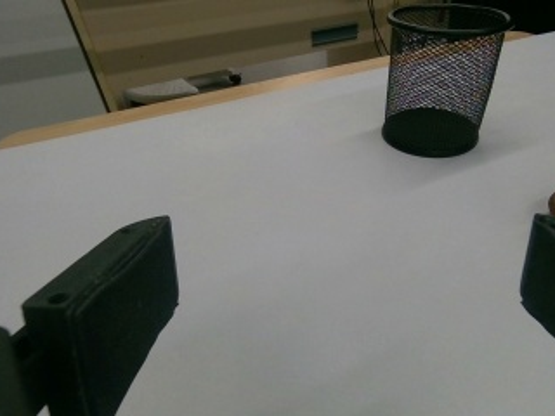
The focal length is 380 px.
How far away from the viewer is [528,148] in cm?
29.7

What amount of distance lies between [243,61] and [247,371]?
1.45 metres

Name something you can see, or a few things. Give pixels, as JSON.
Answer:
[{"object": "mesh cup", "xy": [439, 78]}]

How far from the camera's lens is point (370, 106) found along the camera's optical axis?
1.264ft

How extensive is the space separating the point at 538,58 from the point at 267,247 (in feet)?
1.53

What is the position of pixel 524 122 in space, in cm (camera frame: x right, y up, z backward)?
(23.1, 8.0, -33.2)

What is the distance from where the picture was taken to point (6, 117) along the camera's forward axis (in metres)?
1.26

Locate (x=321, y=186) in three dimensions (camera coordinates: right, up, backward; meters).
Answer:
(0.034, 0.016, -0.283)

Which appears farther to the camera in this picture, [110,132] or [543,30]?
[543,30]

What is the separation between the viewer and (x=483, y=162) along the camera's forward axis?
287 millimetres

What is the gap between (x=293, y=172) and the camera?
0.986 feet

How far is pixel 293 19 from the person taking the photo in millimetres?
1428

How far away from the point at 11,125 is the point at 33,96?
12.6 centimetres

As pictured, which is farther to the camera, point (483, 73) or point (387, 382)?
point (483, 73)

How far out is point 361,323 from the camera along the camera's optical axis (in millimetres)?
186

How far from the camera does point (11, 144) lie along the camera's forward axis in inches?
17.38

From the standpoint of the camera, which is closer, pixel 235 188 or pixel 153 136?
pixel 235 188

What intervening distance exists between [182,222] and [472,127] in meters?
0.23
